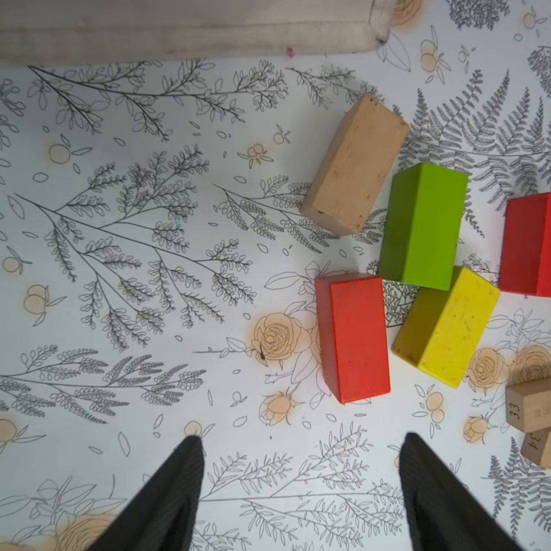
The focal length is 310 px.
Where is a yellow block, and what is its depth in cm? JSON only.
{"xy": [441, 334], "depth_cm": 17.1}
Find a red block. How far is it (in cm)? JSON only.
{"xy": [545, 219], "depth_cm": 18.4}
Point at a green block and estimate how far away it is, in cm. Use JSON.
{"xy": [428, 190], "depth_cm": 16.4}
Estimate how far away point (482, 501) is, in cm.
21.8
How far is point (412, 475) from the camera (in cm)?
8.1
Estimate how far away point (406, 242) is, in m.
0.166
